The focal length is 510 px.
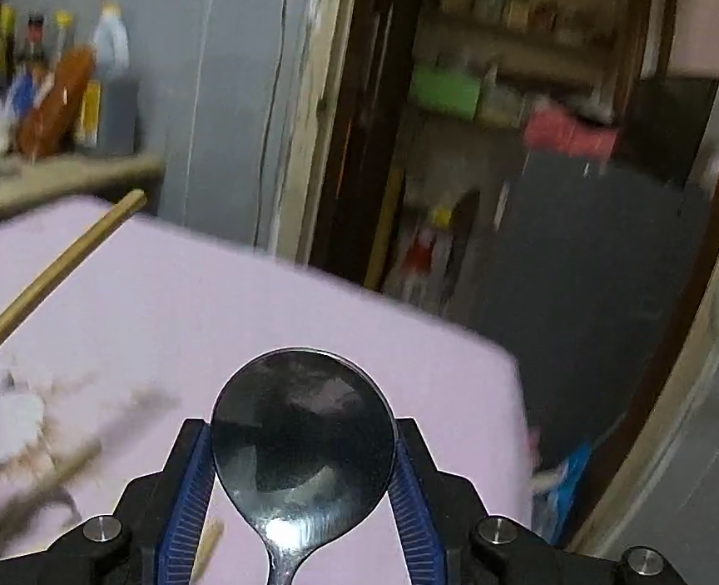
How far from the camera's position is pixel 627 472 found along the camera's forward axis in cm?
82.1

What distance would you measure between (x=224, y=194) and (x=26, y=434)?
0.632 metres

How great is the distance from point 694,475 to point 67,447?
93.9 centimetres

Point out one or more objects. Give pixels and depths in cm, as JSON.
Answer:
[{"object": "metal spoon", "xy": [301, 420], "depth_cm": 11.0}, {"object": "chopstick", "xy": [47, 287], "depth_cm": 16.0}, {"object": "flowered pink tablecloth", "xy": [297, 312], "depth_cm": 37.7}, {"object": "open doorway", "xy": [531, 77], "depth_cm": 175.2}]

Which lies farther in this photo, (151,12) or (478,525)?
(151,12)

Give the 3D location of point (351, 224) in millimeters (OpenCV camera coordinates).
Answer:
(-20, -186, 1399)

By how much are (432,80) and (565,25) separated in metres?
0.604

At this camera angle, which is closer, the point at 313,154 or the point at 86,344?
the point at 86,344

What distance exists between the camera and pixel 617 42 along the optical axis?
163.1 cm

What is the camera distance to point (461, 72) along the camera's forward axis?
1.770 meters

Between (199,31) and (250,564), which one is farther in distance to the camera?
(199,31)

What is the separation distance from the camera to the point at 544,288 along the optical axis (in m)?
1.094

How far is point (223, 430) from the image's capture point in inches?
4.40

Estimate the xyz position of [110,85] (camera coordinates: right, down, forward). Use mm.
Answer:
(-367, -317, 661)

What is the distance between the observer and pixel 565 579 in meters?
0.070

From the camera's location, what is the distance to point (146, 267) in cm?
38.5

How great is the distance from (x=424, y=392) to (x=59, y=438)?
0.218m

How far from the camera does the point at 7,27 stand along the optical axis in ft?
2.299
